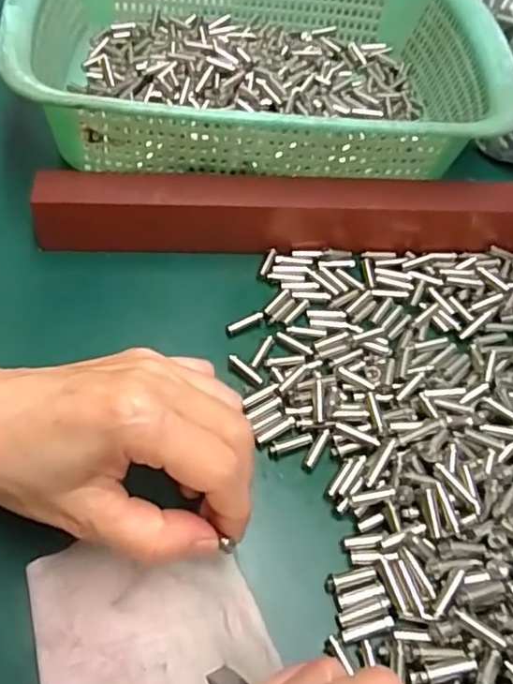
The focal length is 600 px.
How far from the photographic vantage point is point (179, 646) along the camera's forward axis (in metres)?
0.233

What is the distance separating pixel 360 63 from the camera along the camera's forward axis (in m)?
0.460

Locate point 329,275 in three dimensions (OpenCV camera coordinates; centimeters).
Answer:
(4.2, -3.8, 34.5)

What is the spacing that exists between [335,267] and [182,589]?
0.627 feet

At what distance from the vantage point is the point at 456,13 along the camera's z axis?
16.19 inches

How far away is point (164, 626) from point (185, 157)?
23.9 cm

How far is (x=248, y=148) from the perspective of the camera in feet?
1.104

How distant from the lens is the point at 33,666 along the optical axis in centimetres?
22.3

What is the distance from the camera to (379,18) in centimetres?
46.6

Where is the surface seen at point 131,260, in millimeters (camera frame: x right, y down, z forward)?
(-72, -47, 342)

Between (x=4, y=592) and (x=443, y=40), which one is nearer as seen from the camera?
(x=4, y=592)

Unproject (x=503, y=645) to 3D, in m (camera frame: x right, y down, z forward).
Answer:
(0.090, 0.110, 0.235)

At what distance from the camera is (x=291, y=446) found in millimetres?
284

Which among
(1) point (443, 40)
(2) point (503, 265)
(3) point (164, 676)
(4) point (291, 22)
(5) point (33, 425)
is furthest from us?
(4) point (291, 22)

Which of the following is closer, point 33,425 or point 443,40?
point 33,425

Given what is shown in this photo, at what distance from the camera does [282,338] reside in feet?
1.038

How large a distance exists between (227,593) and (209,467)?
68mm

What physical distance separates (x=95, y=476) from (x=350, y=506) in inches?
4.52

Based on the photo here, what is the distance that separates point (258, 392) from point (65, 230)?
0.455 feet

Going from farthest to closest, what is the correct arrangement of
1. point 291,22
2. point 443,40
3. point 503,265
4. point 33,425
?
point 291,22
point 443,40
point 503,265
point 33,425

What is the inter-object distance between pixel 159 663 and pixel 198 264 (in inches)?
7.88

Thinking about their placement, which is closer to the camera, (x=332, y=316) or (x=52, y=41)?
(x=332, y=316)

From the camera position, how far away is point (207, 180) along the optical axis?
333 millimetres
